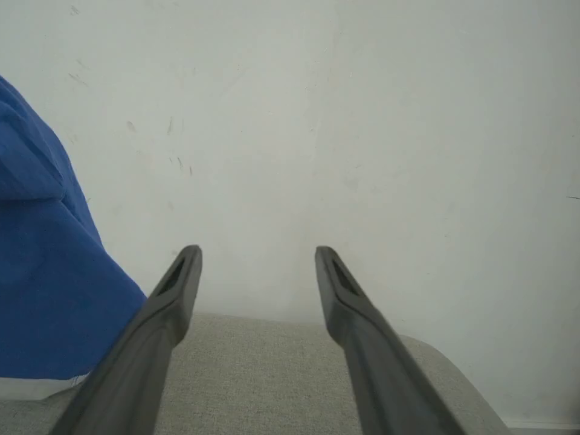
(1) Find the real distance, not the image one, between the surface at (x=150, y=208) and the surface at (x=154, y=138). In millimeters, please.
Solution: 119
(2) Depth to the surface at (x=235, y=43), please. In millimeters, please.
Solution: 427
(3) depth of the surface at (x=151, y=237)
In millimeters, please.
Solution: 508
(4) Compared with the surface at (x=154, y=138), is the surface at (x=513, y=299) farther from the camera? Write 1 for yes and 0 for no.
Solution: 1
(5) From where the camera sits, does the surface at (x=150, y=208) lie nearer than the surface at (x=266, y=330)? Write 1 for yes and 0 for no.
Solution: 0
